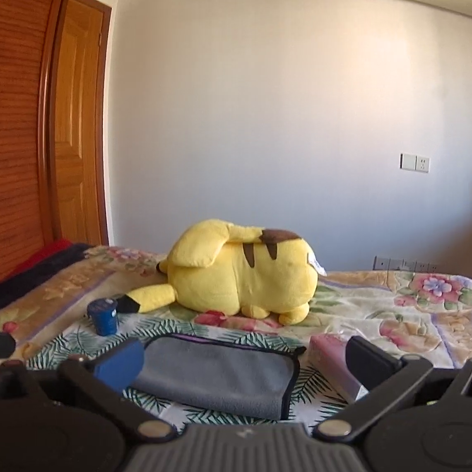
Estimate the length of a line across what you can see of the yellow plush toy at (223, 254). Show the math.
Actual size ≈ 22.2 cm
Opposite edges: (219, 311), (226, 222)
Apparent size = sqrt((226 - 219)^2 + (311 - 222)^2) = 89 px
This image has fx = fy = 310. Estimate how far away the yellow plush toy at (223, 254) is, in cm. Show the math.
Distance from the camera = focal length * actual size / apparent size = 310 * 22.2 / 89 = 77.3 cm
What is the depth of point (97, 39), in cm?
143.1
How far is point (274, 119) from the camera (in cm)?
154.7
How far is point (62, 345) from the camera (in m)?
0.55
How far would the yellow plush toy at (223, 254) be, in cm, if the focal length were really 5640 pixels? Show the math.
Distance from the camera = focal length * actual size / apparent size = 5640 * 22.2 / 89 = 1406.8 cm
